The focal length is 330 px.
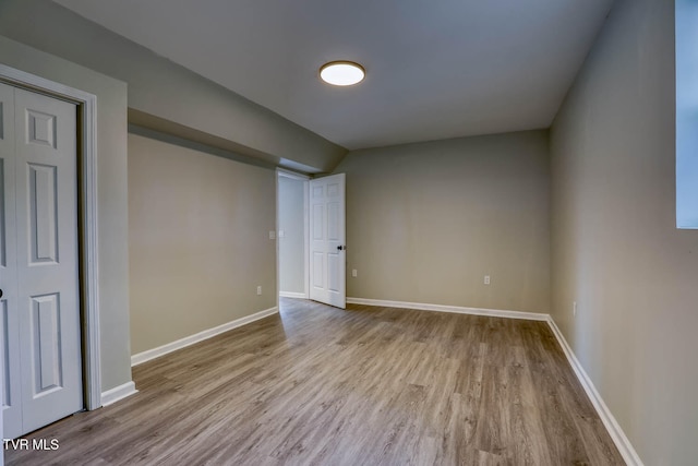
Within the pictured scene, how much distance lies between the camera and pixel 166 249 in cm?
317

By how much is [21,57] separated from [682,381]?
11.1 ft

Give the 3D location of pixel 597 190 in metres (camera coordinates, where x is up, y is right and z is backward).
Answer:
(0.28, 1.64, -2.17)

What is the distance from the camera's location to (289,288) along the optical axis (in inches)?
226

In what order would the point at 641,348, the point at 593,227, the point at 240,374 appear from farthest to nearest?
1. the point at 240,374
2. the point at 593,227
3. the point at 641,348

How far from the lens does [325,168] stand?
16.8ft

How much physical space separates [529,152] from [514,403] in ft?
10.5

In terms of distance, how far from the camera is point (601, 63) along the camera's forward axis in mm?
2078

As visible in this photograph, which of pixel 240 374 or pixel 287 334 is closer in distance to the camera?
pixel 240 374

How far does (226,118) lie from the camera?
313 cm

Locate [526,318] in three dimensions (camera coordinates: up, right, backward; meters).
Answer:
(-1.11, 2.31, -4.27)

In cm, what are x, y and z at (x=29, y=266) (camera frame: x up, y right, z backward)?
(-20, -185, -191)

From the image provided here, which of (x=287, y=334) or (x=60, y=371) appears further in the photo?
(x=287, y=334)

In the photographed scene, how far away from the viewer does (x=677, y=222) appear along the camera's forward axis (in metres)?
1.25

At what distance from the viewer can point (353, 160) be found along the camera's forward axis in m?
5.30

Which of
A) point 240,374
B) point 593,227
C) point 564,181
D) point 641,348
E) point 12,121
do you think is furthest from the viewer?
point 564,181

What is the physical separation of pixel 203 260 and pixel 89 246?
1.46 metres

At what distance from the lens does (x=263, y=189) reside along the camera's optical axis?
4395mm

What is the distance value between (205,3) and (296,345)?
2.87 meters

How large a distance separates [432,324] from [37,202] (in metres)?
3.81

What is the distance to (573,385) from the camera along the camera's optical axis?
2432mm

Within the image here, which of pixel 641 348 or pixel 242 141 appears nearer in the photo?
pixel 641 348

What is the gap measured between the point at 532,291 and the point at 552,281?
32cm
